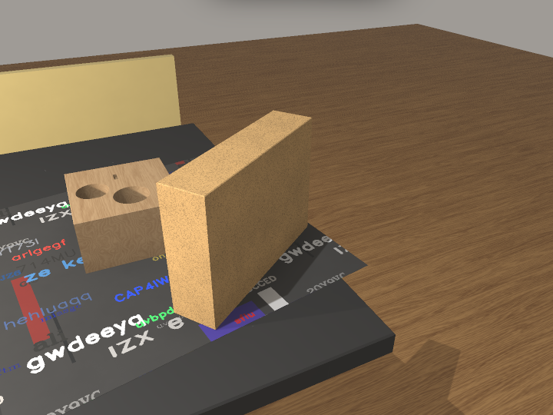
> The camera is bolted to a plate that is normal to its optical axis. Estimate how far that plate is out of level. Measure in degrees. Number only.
59
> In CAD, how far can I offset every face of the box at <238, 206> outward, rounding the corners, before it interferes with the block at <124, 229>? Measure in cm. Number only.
6
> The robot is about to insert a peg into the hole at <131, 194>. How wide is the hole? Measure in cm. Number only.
5
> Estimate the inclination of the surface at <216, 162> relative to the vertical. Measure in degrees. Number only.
90
